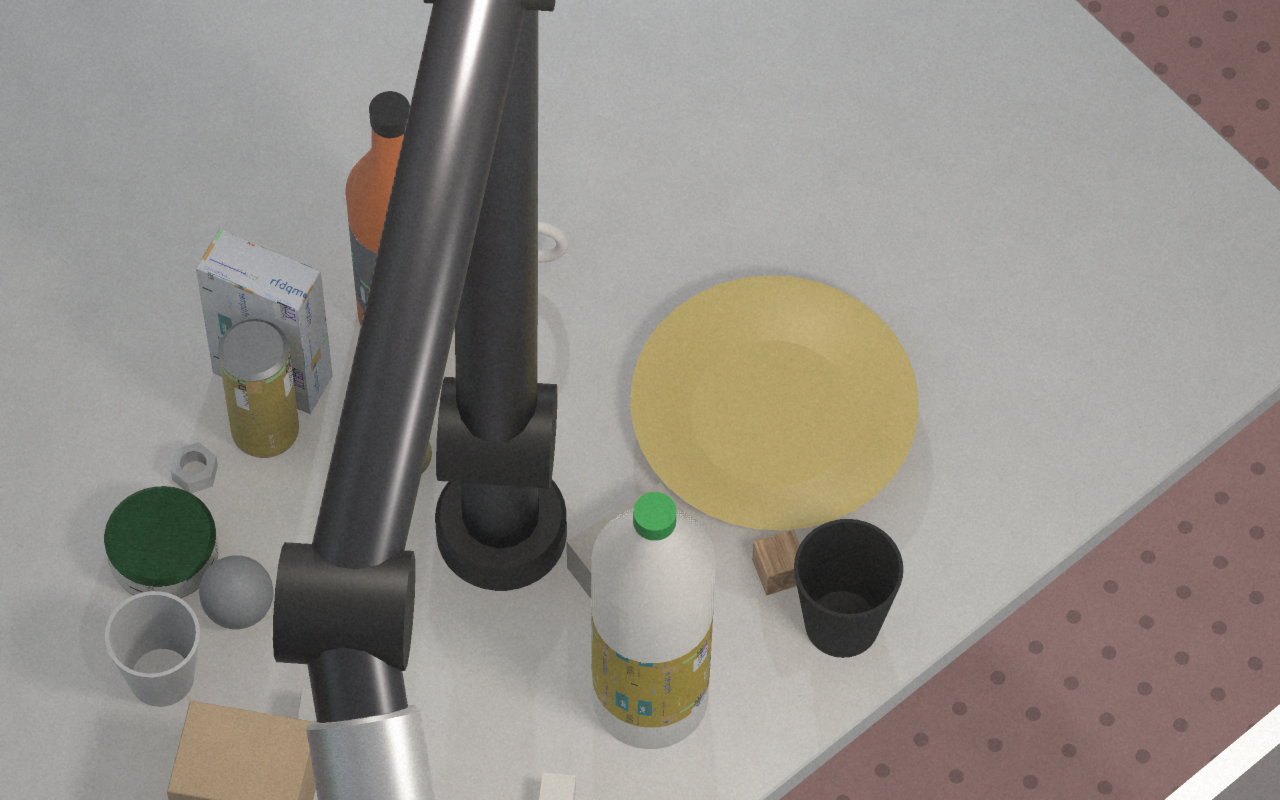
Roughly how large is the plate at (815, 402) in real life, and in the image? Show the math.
True size ≈ 22.3 cm
Edge pixels: (630, 402), (918, 402)
Apparent size = 918 - 630 = 288 px
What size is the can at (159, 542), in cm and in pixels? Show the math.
True size ≈ 8.6 cm
Edge pixels: (104, 542), (217, 542)
Apparent size = 217 - 104 = 113 px
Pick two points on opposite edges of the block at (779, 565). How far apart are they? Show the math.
True size ≈ 4.2 cm
Edge pixels: (770, 536), (787, 588)
Apparent size = √((787 - 770)² + (588 - 536)²) = 55 px
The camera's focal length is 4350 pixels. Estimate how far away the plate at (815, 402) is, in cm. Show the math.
Depth = focal length · true size / apparent size = 4350 · 22.3 / 288 = 336.8 cm
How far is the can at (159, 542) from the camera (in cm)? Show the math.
Depth = focal length · true size / apparent size = 4350 · 8.6 / 113 = 331.1 cm
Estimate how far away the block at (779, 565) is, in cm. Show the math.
Depth = focal length · true size / apparent size = 4350 · 4.2 / 55 = 332.2 cm
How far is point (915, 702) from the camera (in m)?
4.095
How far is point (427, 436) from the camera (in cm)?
277.5
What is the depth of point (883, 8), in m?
3.572
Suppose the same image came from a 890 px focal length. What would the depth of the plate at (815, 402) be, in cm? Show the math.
Depth = focal length · true size / apparent size = 890 · 22.3 / 288 = 68.9 cm
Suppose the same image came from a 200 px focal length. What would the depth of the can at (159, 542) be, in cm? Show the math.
Depth = focal length · true size / apparent size = 200 · 8.6 / 113 = 15.2 cm
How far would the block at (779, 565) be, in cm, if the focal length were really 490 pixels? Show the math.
Depth = focal length · true size / apparent size = 490 · 4.2 / 55 = 37.4 cm
